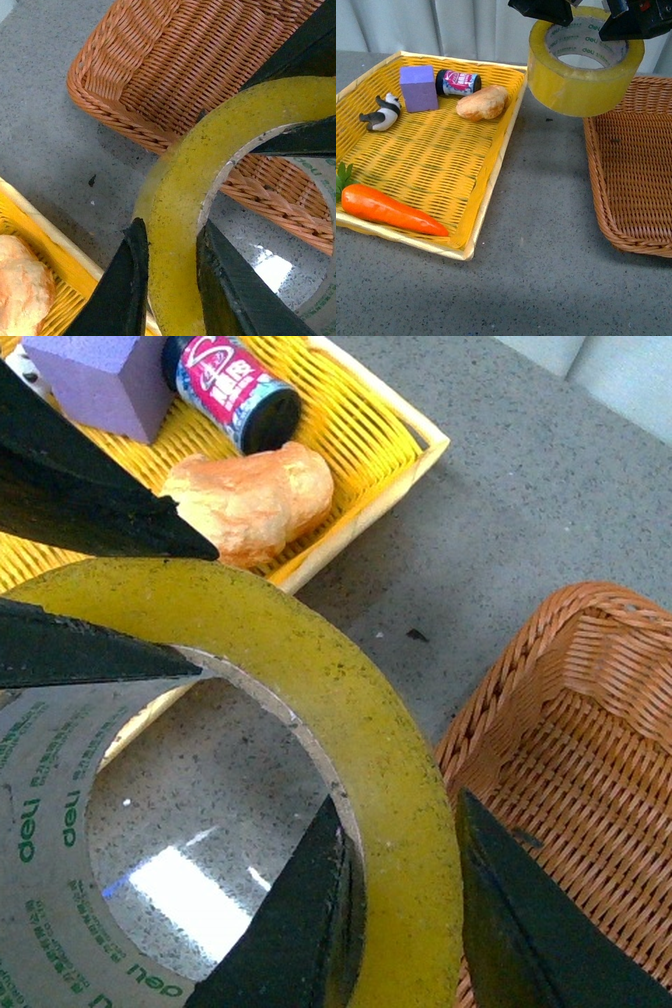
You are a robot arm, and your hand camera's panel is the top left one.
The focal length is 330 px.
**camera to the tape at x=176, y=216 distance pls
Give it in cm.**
approx. 9.2 cm

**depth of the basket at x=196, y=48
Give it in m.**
approx. 0.351 m

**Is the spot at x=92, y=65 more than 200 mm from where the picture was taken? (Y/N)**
Y

